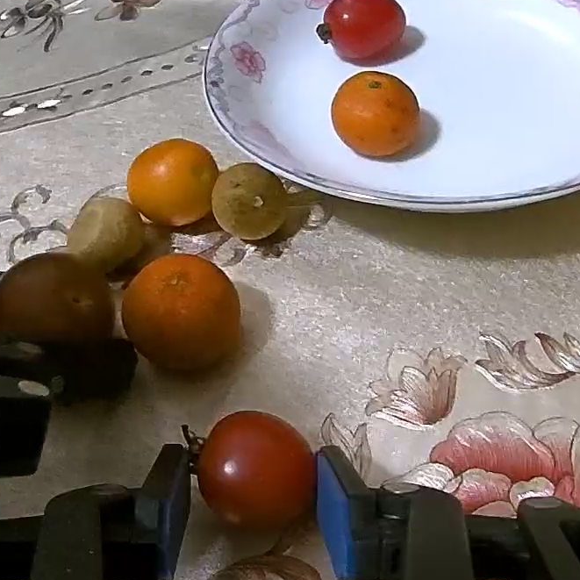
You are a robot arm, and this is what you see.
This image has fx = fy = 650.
Between the orange seen at (177, 304) and the small red tomato seen at (363, 23), the one closer to the camera is the orange.
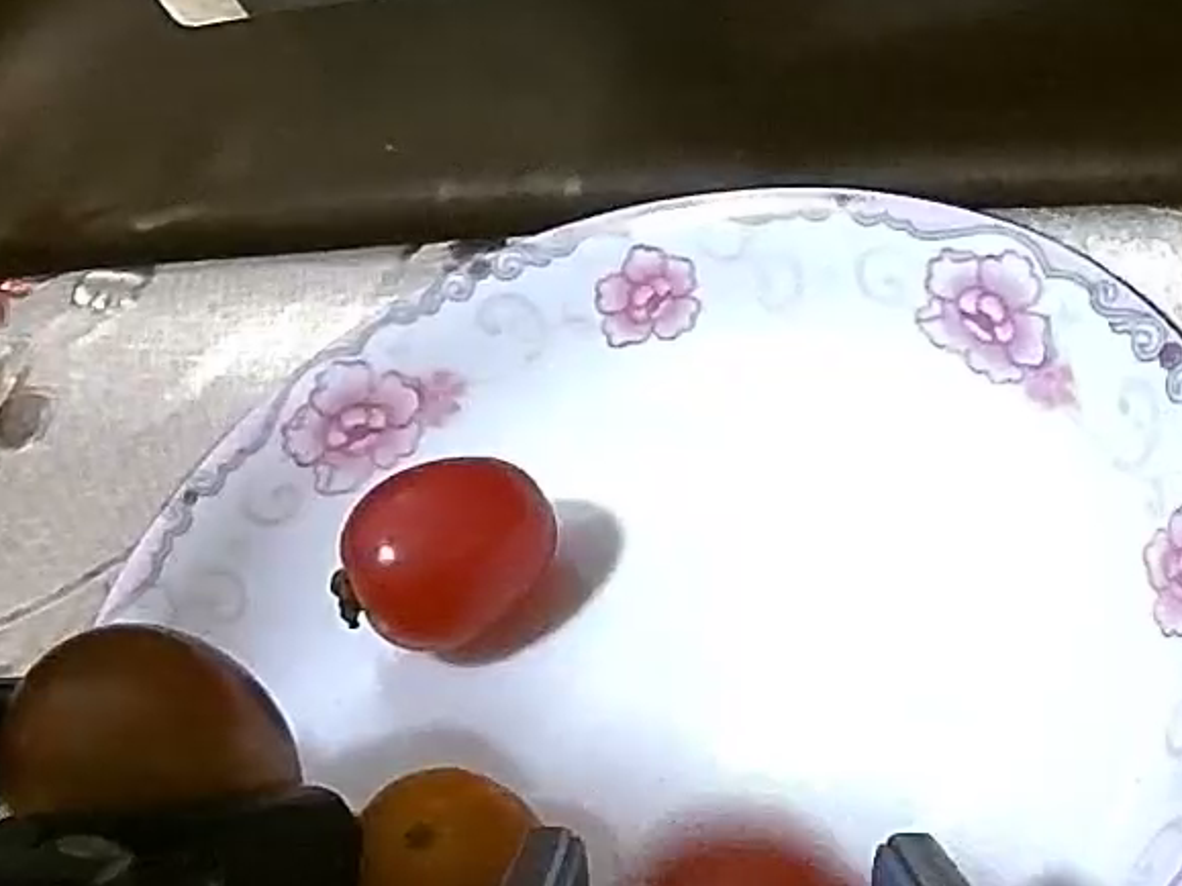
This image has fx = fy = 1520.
Between the large dark tomato seen at (121, 715) and the small red tomato seen at (450, 548), the one closer to the camera is the large dark tomato.
